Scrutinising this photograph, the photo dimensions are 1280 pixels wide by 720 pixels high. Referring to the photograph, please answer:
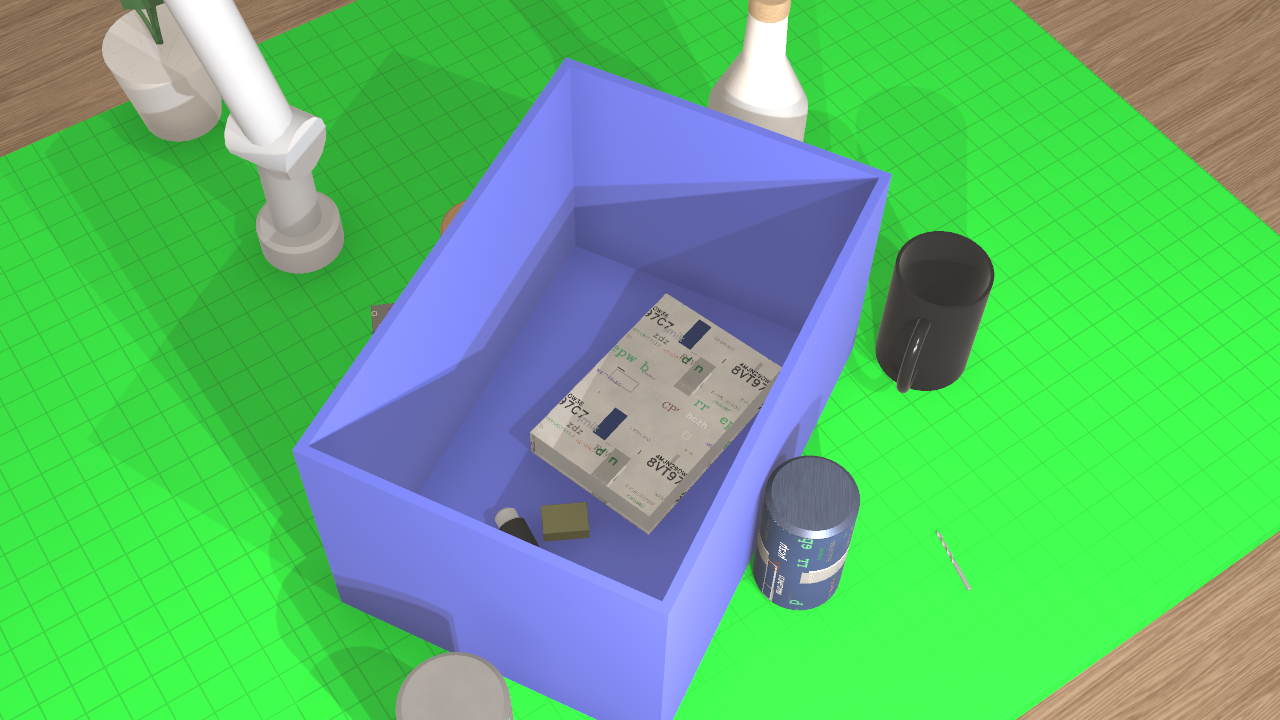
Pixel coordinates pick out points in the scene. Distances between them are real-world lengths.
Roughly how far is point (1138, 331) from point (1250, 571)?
0.96 metres

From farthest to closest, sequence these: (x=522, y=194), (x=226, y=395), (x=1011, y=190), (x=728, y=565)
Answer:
1. (x=1011, y=190)
2. (x=226, y=395)
3. (x=522, y=194)
4. (x=728, y=565)

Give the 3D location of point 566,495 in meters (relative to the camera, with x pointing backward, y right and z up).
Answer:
(-1.232, -0.057, -0.105)

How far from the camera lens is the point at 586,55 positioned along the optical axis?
4.918 ft

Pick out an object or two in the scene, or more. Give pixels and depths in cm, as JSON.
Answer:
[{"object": "block", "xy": [565, 521], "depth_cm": 120.4}]

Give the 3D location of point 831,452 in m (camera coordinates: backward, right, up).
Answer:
(-1.261, 0.152, -0.073)

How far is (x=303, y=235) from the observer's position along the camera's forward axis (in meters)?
1.33

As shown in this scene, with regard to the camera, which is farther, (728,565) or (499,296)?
(499,296)

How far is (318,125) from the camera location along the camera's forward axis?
125.0cm

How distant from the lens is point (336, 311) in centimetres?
133.0

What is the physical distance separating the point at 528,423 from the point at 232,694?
30.5 cm

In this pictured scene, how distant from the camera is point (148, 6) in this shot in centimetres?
129.0

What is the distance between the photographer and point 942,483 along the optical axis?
1.25 m

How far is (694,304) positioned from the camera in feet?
4.38

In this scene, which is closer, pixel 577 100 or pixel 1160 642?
pixel 577 100

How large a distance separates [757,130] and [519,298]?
25.0 cm

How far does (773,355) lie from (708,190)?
16.0cm

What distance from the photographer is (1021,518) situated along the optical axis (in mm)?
1230
